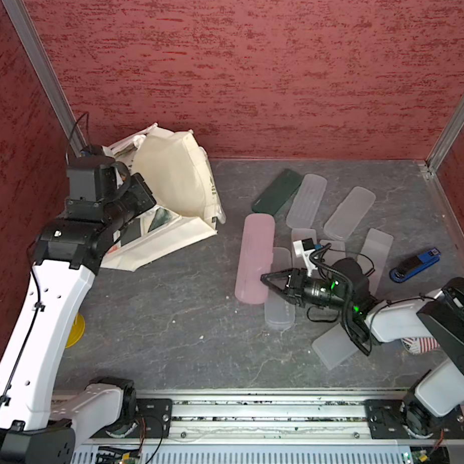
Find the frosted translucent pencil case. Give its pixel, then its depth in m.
(347, 217), 1.084 m
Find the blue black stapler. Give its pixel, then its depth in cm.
(428, 257), 96.4 cm
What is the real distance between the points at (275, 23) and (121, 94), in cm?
48.4
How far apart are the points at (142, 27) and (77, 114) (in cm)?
38.1
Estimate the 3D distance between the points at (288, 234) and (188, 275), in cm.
30.3
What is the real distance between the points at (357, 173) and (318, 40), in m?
0.463
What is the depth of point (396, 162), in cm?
123.3
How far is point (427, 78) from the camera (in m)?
1.025
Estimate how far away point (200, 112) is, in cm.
110.7
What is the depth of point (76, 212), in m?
0.516
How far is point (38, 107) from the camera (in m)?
0.991
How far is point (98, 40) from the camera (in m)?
0.939
